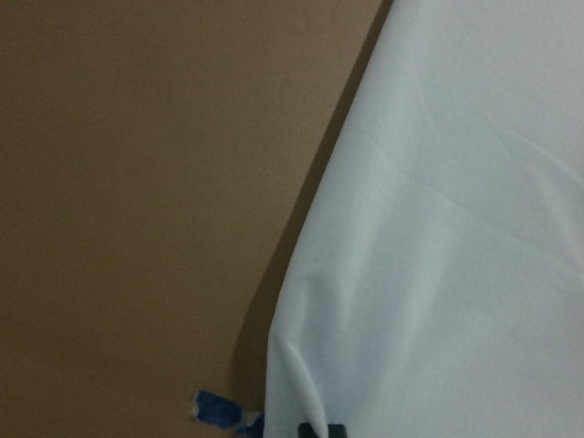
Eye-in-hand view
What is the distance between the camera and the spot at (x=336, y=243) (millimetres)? 180 mm.
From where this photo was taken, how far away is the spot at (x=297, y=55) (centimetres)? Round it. 18 cm.
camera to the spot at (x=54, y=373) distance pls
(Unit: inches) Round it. 5 in.
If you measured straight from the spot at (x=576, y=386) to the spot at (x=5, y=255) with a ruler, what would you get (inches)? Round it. 11 in.
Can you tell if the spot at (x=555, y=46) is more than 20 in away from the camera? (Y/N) N.
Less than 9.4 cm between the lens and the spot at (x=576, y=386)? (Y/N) N.
